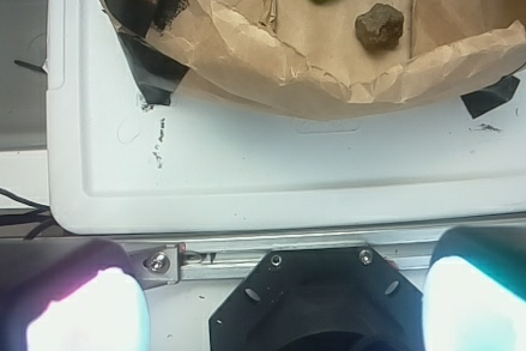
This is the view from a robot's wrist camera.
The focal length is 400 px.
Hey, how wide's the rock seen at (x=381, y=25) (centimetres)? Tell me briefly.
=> The rock seen at (x=381, y=25) is roughly 3.3 centimetres across.
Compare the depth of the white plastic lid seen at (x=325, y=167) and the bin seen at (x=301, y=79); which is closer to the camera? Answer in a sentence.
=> Between the white plastic lid seen at (x=325, y=167) and the bin seen at (x=301, y=79), the one more in the foreground is the bin.
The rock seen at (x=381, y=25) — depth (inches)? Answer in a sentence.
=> From where the picture was taken, the rock seen at (x=381, y=25) is about 10.6 inches away.
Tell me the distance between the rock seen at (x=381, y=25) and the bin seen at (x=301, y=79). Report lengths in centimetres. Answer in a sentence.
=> The Euclidean distance from the rock seen at (x=381, y=25) to the bin seen at (x=301, y=79) measures 14.4 centimetres.
